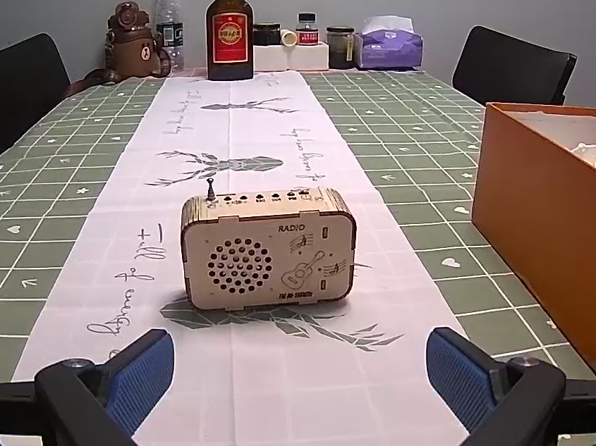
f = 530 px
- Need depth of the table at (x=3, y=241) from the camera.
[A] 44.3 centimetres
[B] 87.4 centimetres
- A
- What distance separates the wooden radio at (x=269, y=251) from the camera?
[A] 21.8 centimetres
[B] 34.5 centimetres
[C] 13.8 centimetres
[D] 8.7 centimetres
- B
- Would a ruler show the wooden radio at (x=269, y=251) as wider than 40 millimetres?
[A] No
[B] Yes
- B
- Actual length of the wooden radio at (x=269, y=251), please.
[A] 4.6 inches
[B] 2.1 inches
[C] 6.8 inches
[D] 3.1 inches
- A
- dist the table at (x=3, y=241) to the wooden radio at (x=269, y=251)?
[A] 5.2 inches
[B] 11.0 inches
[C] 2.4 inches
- B
